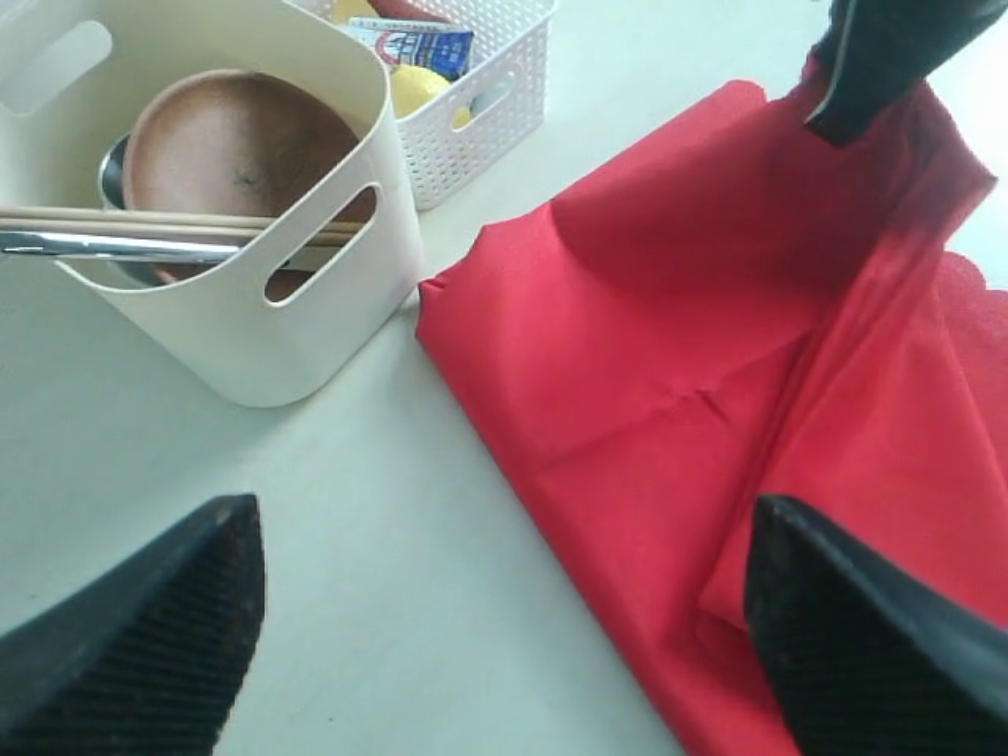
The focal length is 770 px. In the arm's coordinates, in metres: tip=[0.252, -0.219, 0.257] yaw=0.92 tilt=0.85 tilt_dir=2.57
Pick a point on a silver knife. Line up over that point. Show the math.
Silver knife: pixel (93, 243)
Going straight down, the gripper lands at: (560, 690)
Gap right in the image ≈ -0.194 m
Gap up in the image ≈ 0.173 m
Image right, in the arm's axes = (cos(yaw), sin(yaw)) = (cos(0.92), sin(0.92)) = (0.606, 0.796)
Image up, in the arm's axes = (-sin(yaw), cos(yaw)) = (-0.796, 0.606)
Move = gap right × image right + gap up × image up = -0.194 × (0.606, 0.796) + 0.173 × (-0.796, 0.606) = (-0.255, -0.050) m
New position = tip + move = (0.252, -0.219) + (-0.255, -0.050) = (-0.003, -0.269) m
Distance to move = √((-0.255)² + (-0.050)²) = 0.260 m
Already lined up (within 0.02 m)? 0.260 ≥ 0.02, so no
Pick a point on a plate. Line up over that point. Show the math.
Plate: pixel (237, 150)
Going straight down, the gripper lands at: (560, 690)
Gap right in the image ≈ -0.159 m
Gap up in the image ≈ 0.258 m
Image right, in the arm's axes = (cos(yaw), sin(yaw)) = (cos(0.92), sin(0.92)) = (0.606, 0.796)
Image up, in the arm's axes = (-sin(yaw), cos(yaw)) = (-0.796, 0.606)
Move = gap right × image right + gap up × image up = -0.159 × (0.606, 0.796) + 0.258 × (-0.796, 0.606) = (-0.302, 0.030) m
New position = tip + move = (0.252, -0.219) + (-0.302, 0.030) = (-0.050, -0.189) m
Distance to move = √((-0.302)² + 0.030²) = 0.303 m
Already lined up (within 0.02 m)? 0.303 ≥ 0.02, so no
